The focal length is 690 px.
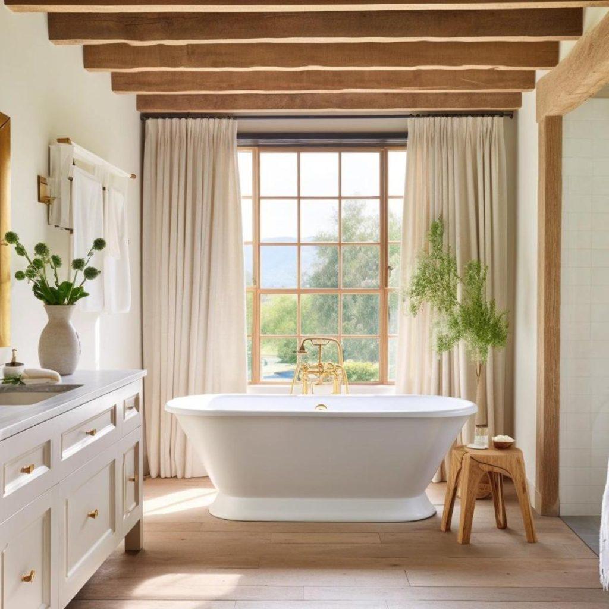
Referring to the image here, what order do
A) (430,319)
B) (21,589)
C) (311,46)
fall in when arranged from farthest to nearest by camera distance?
1. (430,319)
2. (311,46)
3. (21,589)

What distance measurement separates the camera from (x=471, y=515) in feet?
11.4

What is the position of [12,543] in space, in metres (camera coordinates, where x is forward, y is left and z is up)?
(1.94, 0.82, -0.67)

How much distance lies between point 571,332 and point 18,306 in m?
2.92

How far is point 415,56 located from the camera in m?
3.65

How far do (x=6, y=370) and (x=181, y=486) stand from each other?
2.14 metres

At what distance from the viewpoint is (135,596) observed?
2.85m

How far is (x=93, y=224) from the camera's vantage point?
351 centimetres

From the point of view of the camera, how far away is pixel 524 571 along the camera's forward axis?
3117 millimetres

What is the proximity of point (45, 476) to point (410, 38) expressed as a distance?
249 cm

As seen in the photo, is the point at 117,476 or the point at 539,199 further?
the point at 539,199

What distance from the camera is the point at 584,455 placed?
155 inches

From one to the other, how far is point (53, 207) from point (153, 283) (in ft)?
5.03

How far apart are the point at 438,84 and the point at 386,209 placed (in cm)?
103

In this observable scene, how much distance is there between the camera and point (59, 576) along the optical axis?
7.53ft

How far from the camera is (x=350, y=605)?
2773 mm

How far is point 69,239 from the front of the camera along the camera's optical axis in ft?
11.4

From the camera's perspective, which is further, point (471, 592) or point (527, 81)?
point (527, 81)

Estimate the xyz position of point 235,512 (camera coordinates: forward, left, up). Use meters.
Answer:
(3.86, 0.38, -1.16)

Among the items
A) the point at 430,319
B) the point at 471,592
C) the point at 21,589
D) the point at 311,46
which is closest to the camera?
the point at 21,589

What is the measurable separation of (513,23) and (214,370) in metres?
2.79

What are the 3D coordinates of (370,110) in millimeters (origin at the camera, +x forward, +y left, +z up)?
(4617, -440, 1299)

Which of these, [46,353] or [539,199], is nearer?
[46,353]
